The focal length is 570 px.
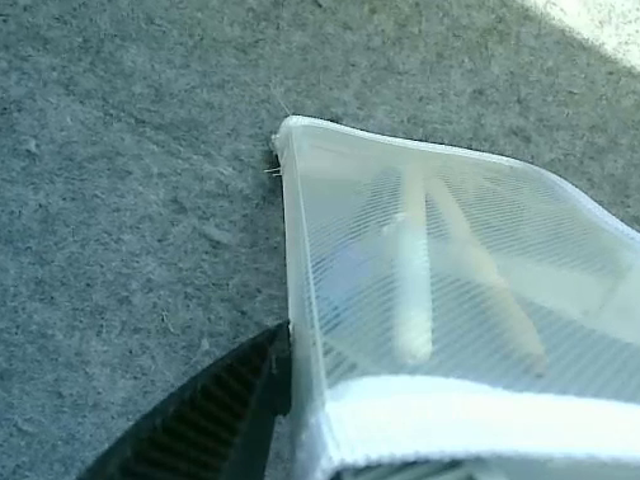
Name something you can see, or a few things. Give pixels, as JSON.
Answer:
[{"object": "mesh", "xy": [475, 293]}]

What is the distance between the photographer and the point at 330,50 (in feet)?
0.923

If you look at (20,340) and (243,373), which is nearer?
(243,373)

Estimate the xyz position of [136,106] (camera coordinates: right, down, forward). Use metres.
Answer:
(-0.087, -0.064, 0.274)

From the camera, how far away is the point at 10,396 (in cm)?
26.7

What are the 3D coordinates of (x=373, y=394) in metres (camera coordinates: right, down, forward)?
(0.010, 0.028, 0.104)

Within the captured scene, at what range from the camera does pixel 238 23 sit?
0.913 feet

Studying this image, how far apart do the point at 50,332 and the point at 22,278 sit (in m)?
0.028

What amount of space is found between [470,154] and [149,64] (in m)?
0.161

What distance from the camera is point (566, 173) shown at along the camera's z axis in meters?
0.289

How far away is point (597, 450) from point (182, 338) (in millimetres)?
208

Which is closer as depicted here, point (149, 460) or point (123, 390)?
point (149, 460)

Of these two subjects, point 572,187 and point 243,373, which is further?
point 572,187

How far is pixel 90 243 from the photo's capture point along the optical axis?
271 millimetres

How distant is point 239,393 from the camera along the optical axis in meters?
0.113

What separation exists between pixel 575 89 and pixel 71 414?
292mm

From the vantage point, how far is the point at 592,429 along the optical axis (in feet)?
0.339

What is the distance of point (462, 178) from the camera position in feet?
0.869
